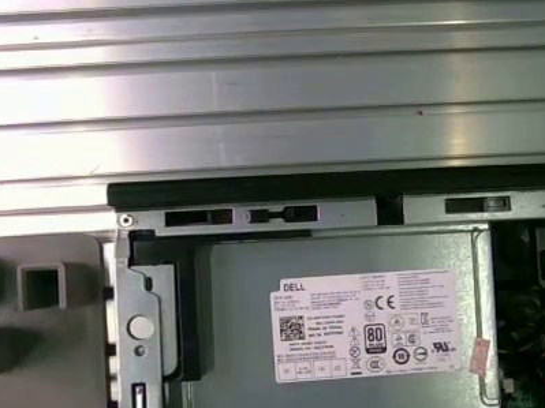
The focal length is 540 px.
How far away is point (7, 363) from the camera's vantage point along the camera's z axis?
0.357 metres

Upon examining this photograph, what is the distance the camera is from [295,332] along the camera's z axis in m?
0.218

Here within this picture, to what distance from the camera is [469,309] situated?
0.220 m

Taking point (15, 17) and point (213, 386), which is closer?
point (213, 386)

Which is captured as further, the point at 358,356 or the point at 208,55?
the point at 208,55

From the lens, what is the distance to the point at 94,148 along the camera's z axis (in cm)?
38.8

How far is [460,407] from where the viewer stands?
0.215 metres

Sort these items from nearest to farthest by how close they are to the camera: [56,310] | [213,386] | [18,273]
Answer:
[213,386] < [18,273] < [56,310]

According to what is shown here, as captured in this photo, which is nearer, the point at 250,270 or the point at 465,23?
the point at 250,270

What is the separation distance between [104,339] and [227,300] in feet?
0.610

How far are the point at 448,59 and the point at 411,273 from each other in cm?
23.3

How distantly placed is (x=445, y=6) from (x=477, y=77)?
0.057 metres

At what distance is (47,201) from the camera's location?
38.3 centimetres

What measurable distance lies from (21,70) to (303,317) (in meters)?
0.296

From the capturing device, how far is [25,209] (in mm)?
382

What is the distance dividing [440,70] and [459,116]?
0.036 metres

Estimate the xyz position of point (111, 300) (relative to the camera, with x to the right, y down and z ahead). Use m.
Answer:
(-0.112, 0.068, 0.374)

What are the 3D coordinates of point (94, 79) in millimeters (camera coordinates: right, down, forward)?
(-126, -88, 394)

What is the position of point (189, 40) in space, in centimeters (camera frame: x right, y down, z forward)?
(-5.9, -11.6, 39.8)

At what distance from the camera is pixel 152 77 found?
395mm

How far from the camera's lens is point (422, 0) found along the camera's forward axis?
404mm

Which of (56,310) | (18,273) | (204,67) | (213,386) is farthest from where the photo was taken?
(204,67)

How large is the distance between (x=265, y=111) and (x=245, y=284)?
0.199 metres
